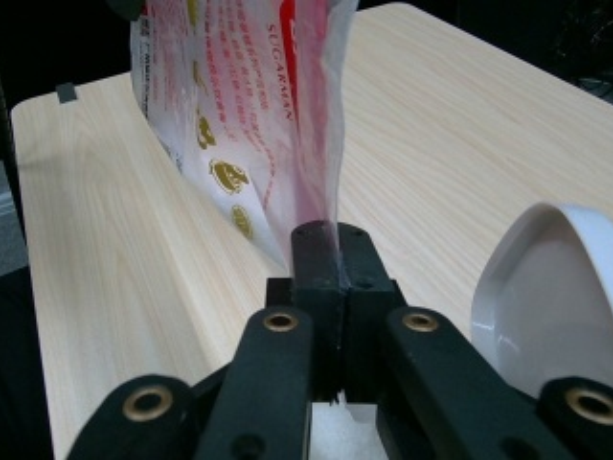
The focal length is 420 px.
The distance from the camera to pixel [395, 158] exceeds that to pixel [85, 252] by 0.07 metres.
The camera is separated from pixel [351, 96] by 0.48 metres.
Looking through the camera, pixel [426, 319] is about 0.08 metres away.
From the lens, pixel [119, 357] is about 0.27 metres away.
